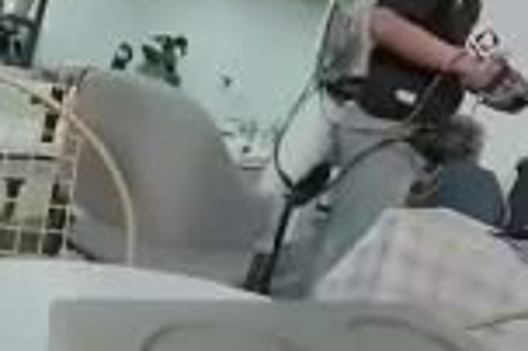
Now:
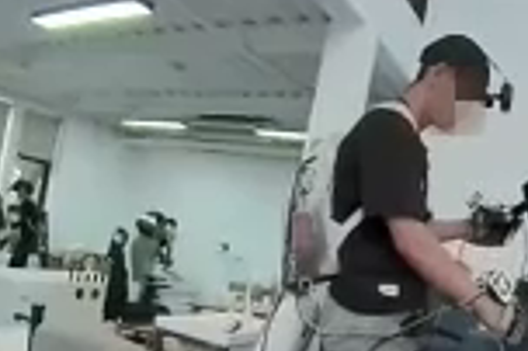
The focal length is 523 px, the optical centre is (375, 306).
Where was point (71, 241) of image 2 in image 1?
[66, 58]
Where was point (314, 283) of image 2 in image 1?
[342, 84]
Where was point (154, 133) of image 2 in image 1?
out of view
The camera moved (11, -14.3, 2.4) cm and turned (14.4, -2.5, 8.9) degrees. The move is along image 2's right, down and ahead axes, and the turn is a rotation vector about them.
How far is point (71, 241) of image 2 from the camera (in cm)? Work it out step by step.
Same point in image 1: (66, 58)
Lens distortion: too large to triangulate
Depth by eye ≈ 564.5 cm
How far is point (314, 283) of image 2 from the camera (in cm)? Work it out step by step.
Same point in image 1: (342, 84)
Lens distortion: too large to triangulate
Depth by eye ≈ 137.3 cm
